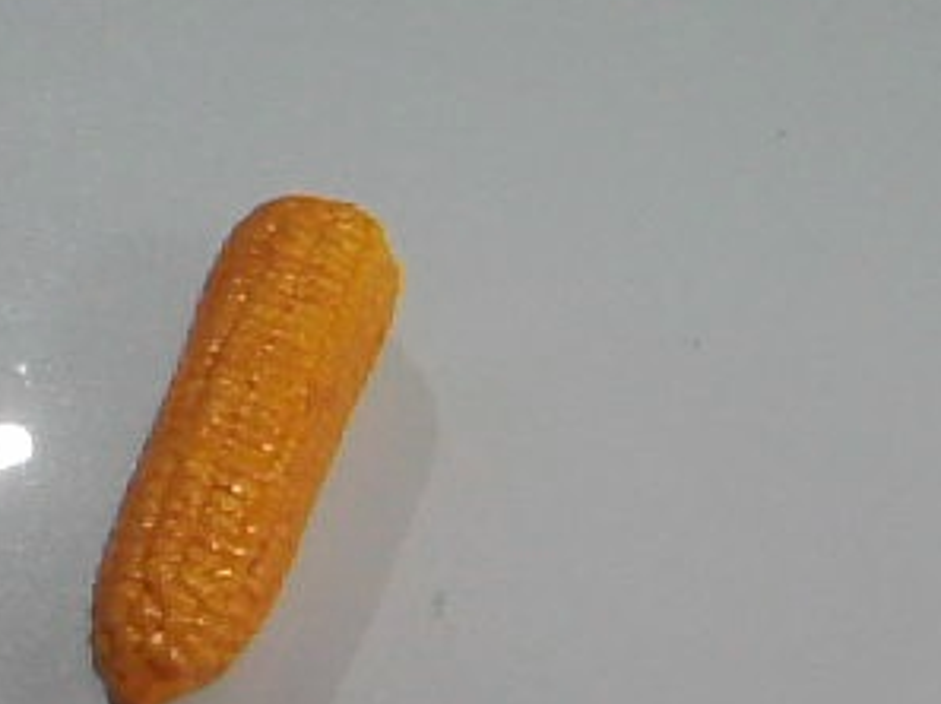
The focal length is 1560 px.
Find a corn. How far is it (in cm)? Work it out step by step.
Position in the image: (299, 286)
Opposite edges: (152, 426), (314, 490)
Apparent span = √((314 - 152)² + (490 - 426)²) = 174 px
True span ≈ 3.8 cm
Depth = focal length × true span / apparent span = 1560 × 3.8 / 174 = 34.1 cm
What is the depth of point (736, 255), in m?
0.44
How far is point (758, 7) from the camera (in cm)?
49.3
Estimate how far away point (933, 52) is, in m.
0.49
